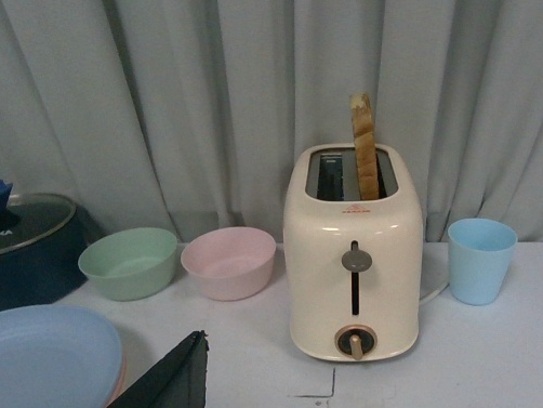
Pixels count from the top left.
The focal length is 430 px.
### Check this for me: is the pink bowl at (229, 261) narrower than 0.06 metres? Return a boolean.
False

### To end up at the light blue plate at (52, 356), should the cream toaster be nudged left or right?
Left

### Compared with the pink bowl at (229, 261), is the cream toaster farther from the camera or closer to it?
Closer

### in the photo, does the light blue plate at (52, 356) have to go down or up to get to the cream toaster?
Up

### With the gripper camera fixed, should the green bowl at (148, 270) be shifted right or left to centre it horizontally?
Right

